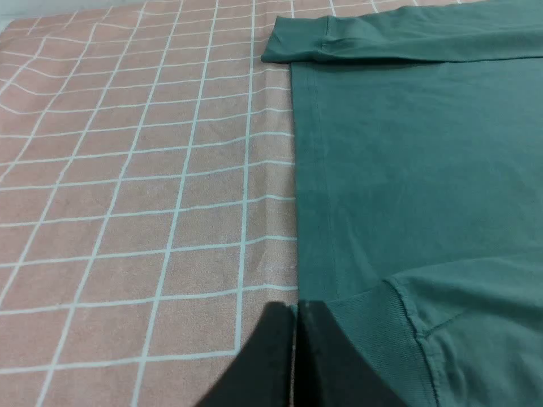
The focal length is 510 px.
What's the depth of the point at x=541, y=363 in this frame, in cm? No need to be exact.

24 cm.

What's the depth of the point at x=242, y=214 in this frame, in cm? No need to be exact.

34 cm.

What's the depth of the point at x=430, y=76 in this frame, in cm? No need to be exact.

45 cm.

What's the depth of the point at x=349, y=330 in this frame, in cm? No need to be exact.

26 cm.

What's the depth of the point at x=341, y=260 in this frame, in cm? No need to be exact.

30 cm.

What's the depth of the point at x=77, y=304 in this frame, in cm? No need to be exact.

30 cm.

